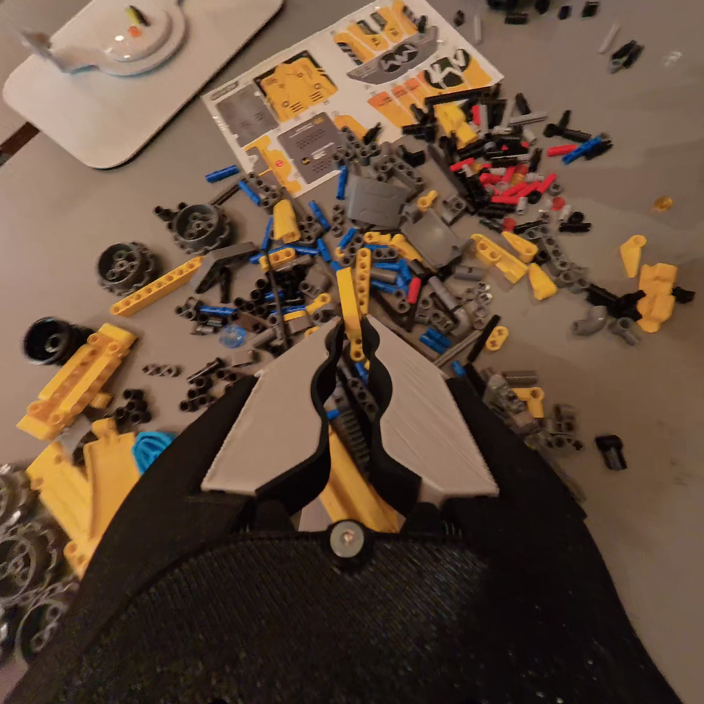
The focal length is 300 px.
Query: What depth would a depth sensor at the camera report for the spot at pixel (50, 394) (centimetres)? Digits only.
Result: 17.3
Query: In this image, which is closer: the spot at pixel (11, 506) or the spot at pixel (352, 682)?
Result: spot at pixel (352, 682)
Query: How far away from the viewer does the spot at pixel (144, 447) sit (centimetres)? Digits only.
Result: 16.9
